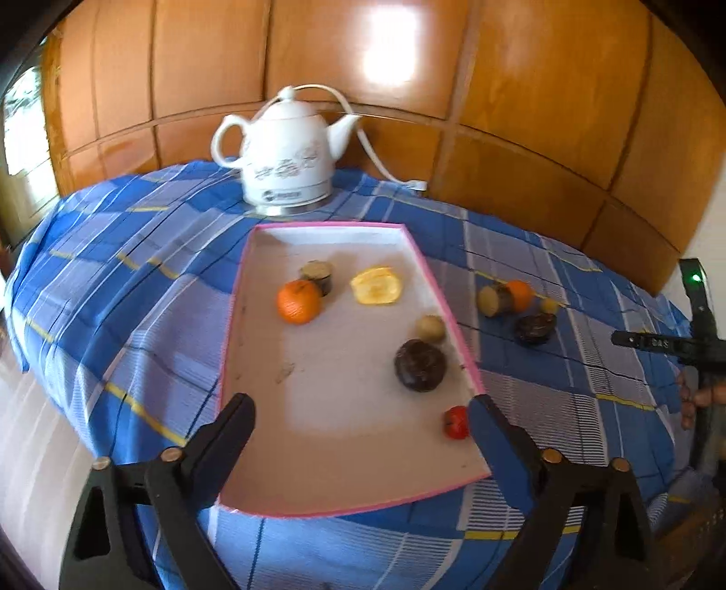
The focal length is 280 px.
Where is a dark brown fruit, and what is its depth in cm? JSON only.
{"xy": [419, 363], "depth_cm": 20.9}
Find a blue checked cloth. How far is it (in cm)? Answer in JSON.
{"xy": [142, 359], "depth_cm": 18.7}
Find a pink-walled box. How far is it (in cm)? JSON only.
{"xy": [341, 439], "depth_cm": 18.7}
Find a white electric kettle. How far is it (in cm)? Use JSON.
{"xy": [288, 154], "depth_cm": 33.4}
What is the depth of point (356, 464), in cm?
17.6
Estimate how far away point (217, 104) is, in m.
0.445
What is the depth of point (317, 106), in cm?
44.1
